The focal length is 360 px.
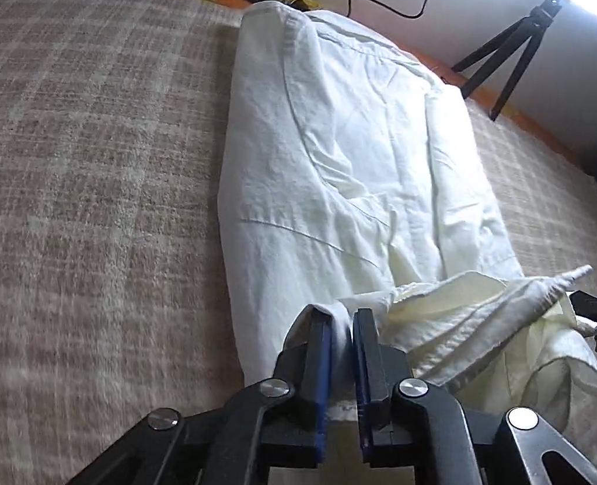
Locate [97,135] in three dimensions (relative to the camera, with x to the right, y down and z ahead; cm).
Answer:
(-12.6, -6.3, 19.0)

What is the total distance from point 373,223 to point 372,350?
11.8 cm

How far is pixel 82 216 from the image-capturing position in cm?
16.7

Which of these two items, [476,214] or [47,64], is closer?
[47,64]

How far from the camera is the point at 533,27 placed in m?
0.327

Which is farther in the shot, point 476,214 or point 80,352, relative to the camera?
point 476,214

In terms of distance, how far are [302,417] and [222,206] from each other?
138 millimetres

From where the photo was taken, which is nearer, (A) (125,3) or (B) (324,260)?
(B) (324,260)

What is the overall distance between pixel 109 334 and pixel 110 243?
0.047m

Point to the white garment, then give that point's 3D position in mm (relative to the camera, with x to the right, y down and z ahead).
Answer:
(334, 181), at (20, -35, 202)

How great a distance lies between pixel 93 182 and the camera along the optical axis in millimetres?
178

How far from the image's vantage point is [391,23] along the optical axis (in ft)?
1.314

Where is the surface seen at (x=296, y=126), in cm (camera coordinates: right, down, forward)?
(-0.2, -6.9, 20.7)

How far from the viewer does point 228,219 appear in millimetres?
187

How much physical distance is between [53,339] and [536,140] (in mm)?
684

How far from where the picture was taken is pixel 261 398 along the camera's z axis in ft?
0.259

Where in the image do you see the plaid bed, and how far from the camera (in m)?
(42,181), 0.163 m

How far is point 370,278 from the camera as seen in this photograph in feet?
0.616

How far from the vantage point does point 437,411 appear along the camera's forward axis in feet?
0.226
